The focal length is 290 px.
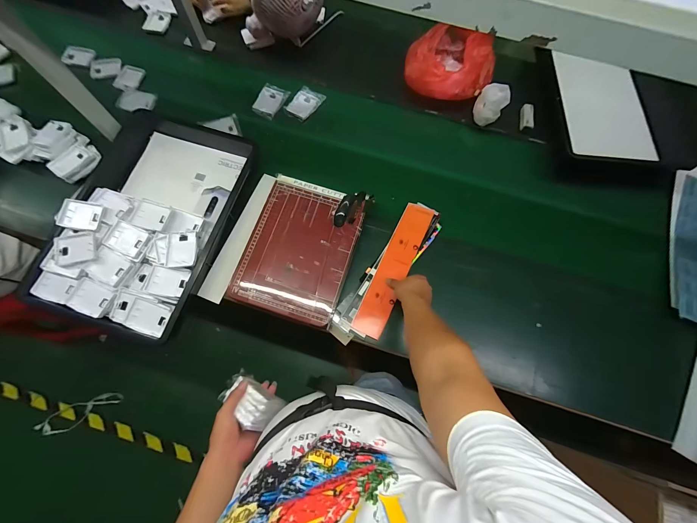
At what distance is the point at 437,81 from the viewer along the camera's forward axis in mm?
852

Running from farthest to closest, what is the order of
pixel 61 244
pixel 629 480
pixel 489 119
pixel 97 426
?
pixel 97 426, pixel 489 119, pixel 61 244, pixel 629 480

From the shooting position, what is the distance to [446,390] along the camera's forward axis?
1.170 ft

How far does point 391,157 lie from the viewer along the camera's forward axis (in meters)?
0.991

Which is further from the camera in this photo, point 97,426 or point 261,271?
point 97,426

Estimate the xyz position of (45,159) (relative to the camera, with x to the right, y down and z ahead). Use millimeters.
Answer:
(-809, -272, 785)

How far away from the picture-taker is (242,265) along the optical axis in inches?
28.12

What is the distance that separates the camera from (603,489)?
57.1 centimetres

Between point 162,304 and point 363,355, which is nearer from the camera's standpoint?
point 162,304

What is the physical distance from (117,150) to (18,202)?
12.86 inches

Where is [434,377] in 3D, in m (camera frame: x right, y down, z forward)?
(0.112, 0.149, 0.379)

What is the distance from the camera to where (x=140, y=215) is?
73.0 centimetres

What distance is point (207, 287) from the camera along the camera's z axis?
74.8cm

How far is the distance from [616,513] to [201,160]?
115.5 centimetres

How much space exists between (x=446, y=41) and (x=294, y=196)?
0.752m

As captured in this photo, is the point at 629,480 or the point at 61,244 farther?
the point at 61,244

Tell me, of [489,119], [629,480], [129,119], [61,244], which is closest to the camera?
[629,480]

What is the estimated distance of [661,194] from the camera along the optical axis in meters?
0.854

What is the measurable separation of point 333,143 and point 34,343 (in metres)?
1.717

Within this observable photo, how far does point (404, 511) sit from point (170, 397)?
1.506 meters

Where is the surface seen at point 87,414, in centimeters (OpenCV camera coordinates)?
(-117.7, 69.2, 132.5)

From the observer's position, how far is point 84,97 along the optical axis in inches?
26.98

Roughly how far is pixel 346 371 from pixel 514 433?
4.001ft
